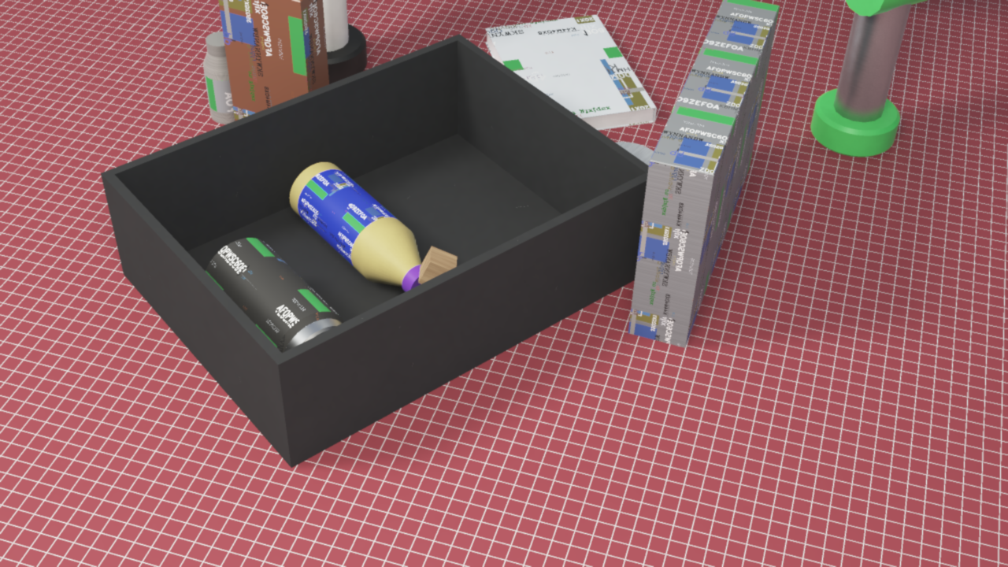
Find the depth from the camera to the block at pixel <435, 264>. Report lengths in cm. 114.0 centimeters.
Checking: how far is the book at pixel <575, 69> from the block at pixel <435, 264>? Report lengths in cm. 43.4 centimeters.
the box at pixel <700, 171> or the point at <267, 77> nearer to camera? The box at pixel <700, 171>.
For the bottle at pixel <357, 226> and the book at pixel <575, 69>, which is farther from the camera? The book.
